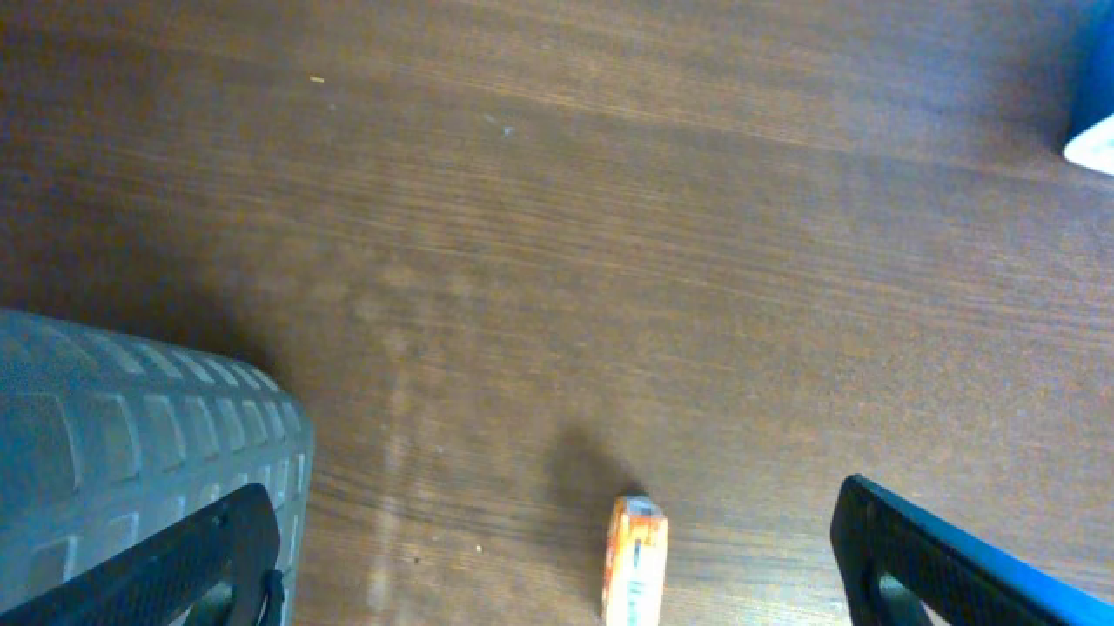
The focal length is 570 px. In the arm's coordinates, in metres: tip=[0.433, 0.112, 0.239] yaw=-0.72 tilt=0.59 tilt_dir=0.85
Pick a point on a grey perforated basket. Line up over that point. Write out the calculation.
Grey perforated basket: pixel (148, 425)
Where the gripper would land: (557, 427)
Gap right in the image ≈ -0.121 m
Gap up in the image ≈ 0.010 m
Image right, in the arm's axes = (cos(yaw), sin(yaw)) = (cos(-0.72), sin(-0.72)) = (0.752, -0.659)
Image up, in the arm's axes = (-sin(yaw), cos(yaw)) = (0.659, 0.752)
Move = gap right · image right + gap up · image up = -0.121 · (0.752, -0.659) + 0.010 · (0.659, 0.752) = (-0.084, 0.087) m
Goal = tip + move = (0.433, 0.112) + (-0.084, 0.087) = (0.349, 0.199) m
Distance to move = √((-0.084)² + 0.087²) = 0.121 m
Lined up to begin with (within 0.02 m)? 0.121 ≥ 0.02, so no
